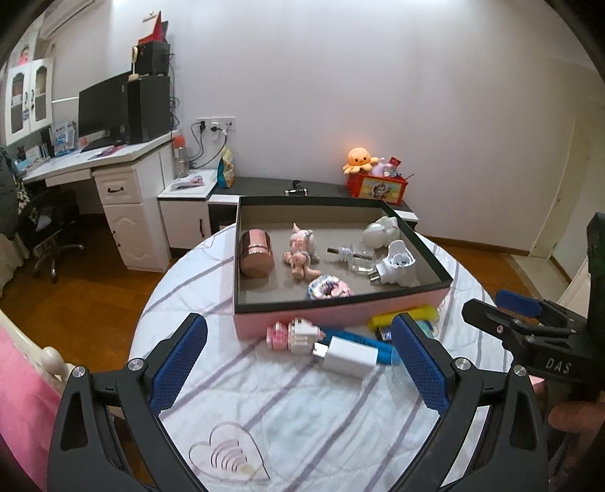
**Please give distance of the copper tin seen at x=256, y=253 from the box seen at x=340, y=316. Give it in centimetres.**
Looks like 12.6 cm.

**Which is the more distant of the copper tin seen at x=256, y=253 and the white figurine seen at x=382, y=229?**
The white figurine is further.

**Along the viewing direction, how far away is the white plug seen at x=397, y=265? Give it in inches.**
Roughly 12.0 in from the viewpoint.

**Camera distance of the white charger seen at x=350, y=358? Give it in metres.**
0.197 m.

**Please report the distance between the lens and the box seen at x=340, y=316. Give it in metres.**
0.242 m.

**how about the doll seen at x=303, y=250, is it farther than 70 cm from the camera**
No.

